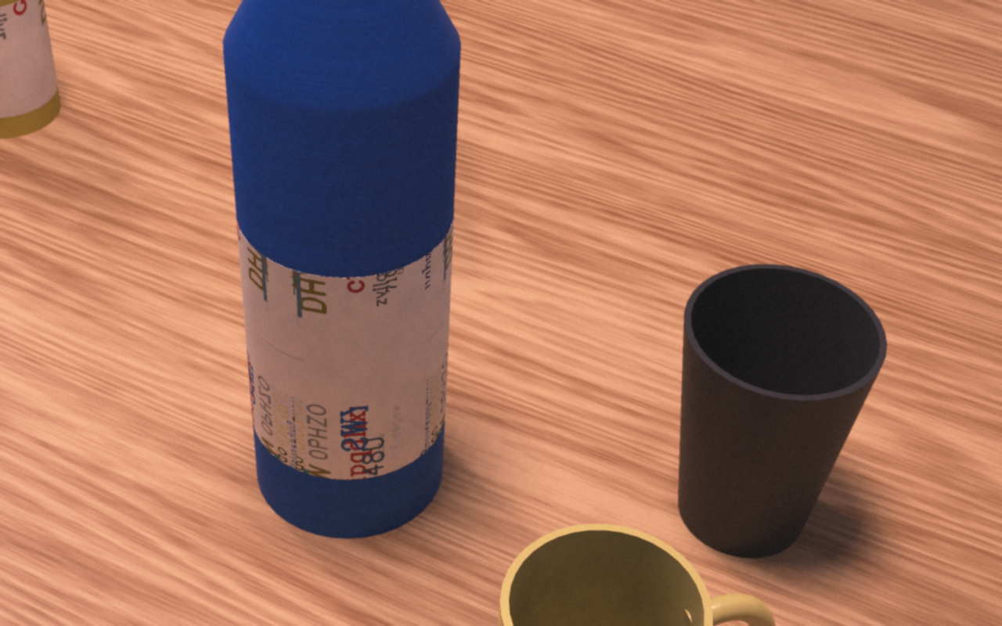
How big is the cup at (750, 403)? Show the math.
Physical size ≈ 13.2 cm
Endpoints: (689, 530), (814, 272)
Size in pixels = √((814 - 689)² + (530 - 272)²) = 287 px
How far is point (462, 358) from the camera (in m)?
0.766
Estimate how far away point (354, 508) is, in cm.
66.0
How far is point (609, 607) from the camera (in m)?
0.573
